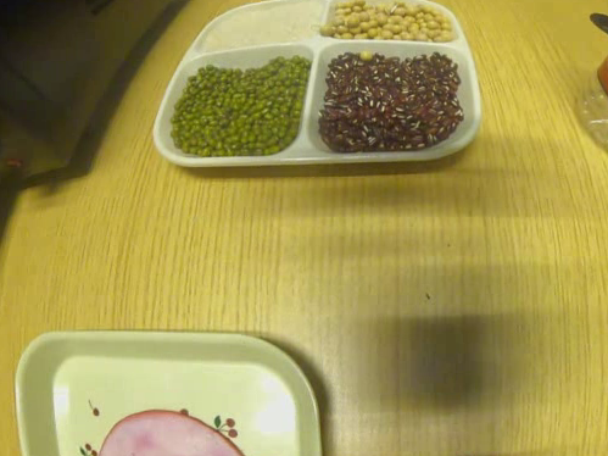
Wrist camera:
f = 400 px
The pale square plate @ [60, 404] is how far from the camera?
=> 15.2 cm
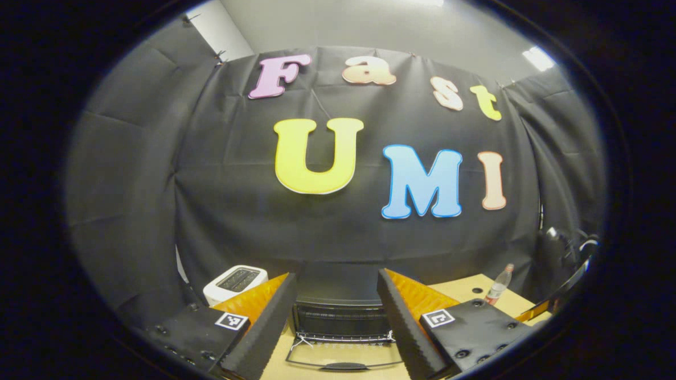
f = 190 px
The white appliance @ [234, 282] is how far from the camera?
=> 40.0 cm
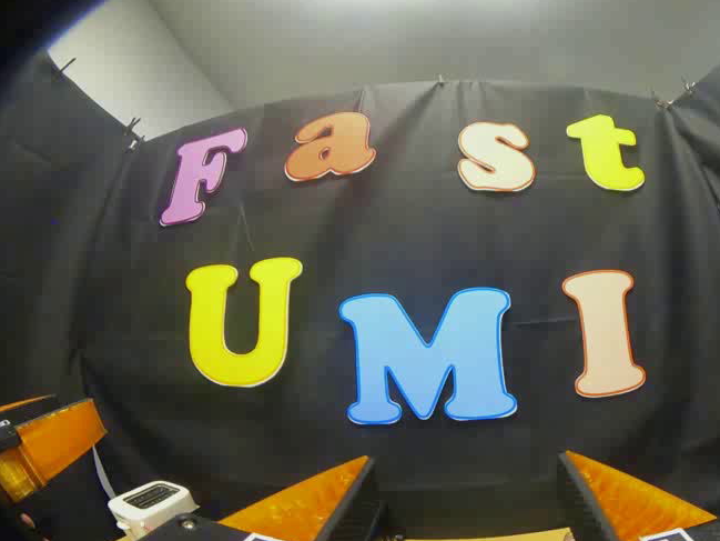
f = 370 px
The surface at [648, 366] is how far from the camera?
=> 58.1 cm
